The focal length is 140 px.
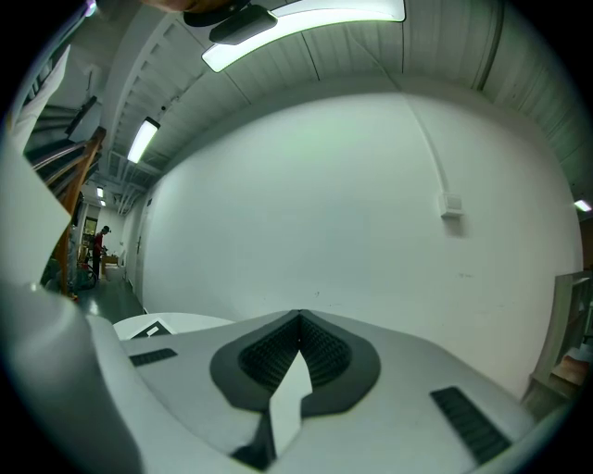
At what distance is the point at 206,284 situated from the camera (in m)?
0.81

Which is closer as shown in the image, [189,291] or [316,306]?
[316,306]

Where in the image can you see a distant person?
(96, 242)

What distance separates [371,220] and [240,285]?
28.10 inches

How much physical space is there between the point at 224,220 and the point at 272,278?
516mm

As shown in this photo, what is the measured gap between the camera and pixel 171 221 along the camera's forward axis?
1193mm

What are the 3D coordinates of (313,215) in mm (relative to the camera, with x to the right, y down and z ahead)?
(68, -107, 630)

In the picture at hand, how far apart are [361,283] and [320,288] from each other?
0.17 m

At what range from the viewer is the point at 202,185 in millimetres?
1057

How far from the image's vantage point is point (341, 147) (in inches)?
25.39

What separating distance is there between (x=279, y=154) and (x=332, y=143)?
32.6 centimetres

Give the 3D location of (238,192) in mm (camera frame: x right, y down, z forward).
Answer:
(-393, -305, 847)

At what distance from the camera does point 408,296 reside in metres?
0.42

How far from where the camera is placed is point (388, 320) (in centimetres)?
42.4

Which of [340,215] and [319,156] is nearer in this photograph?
[340,215]

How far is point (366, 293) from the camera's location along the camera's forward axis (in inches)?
19.05

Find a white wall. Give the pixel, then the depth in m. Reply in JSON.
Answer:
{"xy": [323, 184], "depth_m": 0.640}

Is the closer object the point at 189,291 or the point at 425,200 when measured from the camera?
the point at 425,200

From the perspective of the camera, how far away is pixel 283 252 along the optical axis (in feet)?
2.13

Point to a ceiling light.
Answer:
(305, 23)
